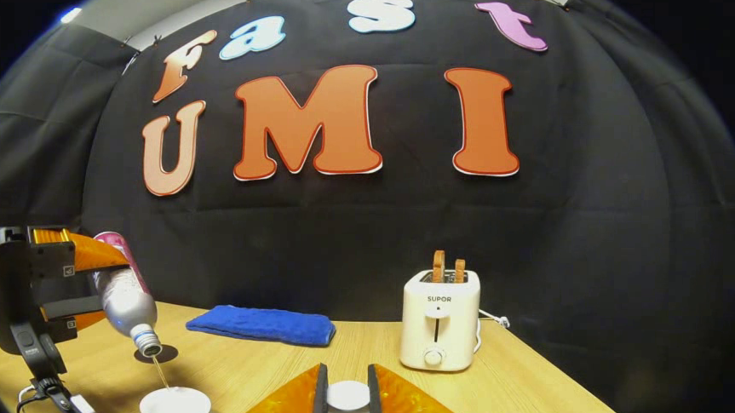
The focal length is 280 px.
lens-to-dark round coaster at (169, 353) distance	0.365 metres.
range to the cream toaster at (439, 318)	0.351 metres.
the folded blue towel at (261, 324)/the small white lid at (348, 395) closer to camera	The small white lid.
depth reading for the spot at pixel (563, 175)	0.567 metres.
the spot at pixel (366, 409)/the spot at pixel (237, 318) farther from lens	The spot at pixel (237, 318).
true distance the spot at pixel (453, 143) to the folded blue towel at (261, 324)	0.647 metres.
